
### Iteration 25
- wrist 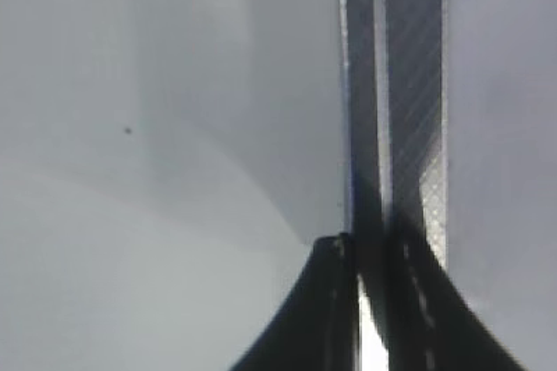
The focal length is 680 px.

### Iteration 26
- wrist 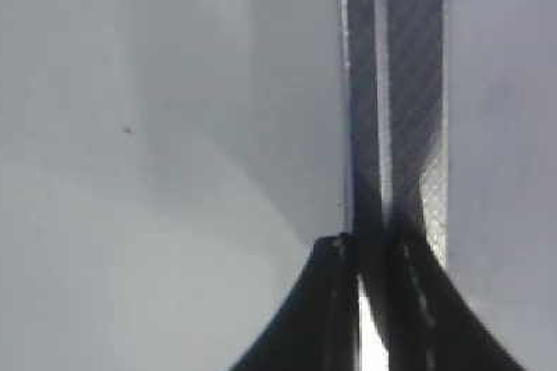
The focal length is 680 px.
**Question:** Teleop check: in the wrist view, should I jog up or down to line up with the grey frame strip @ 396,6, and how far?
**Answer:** up by 54 millimetres

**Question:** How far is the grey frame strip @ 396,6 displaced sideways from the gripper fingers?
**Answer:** right by 3 millimetres

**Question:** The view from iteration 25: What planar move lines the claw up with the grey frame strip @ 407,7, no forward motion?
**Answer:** right by 4 millimetres, then up by 54 millimetres

